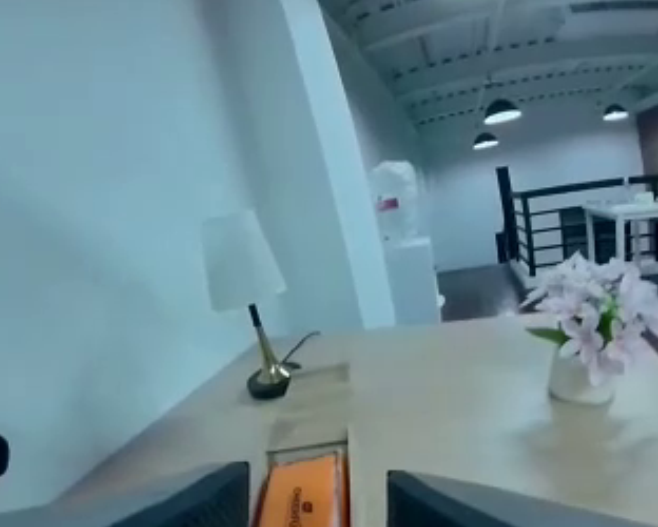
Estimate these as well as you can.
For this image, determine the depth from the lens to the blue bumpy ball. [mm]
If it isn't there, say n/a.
n/a

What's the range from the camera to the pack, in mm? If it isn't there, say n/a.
That's 229 mm.

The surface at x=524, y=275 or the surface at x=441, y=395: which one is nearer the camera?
The surface at x=441, y=395 sits closer.

